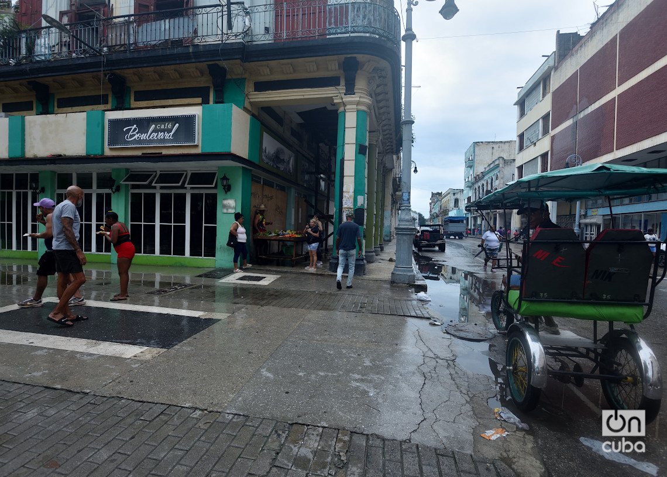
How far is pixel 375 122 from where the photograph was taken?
13.7 meters

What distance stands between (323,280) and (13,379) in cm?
675

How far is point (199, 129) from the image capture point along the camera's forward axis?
10.1 m

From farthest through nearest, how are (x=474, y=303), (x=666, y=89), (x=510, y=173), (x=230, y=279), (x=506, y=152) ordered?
(x=506, y=152)
(x=510, y=173)
(x=666, y=89)
(x=230, y=279)
(x=474, y=303)

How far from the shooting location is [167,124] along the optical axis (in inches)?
403

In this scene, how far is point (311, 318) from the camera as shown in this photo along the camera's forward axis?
5.77 metres

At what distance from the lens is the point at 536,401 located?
2.89m

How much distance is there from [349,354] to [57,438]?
280cm

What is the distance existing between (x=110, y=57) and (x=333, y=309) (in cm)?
1074

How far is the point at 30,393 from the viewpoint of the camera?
3.09 m

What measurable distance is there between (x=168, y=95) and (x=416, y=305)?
10.4m

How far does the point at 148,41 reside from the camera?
11086 mm

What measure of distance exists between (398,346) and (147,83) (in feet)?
38.7

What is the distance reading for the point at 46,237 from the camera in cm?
549

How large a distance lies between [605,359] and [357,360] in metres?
2.45

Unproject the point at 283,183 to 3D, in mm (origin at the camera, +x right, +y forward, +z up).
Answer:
(-2073, 14227, 2279)

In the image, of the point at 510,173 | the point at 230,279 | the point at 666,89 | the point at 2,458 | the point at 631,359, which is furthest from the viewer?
the point at 510,173

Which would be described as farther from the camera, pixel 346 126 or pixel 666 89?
pixel 666 89

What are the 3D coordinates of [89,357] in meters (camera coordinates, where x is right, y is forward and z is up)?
(-2.79, 3.92, -1.35)

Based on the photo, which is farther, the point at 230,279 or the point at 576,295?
the point at 230,279

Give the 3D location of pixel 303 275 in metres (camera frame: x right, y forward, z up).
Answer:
(-0.89, 10.12, -1.09)

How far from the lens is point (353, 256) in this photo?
27.2 feet

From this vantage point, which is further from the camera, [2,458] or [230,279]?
[230,279]
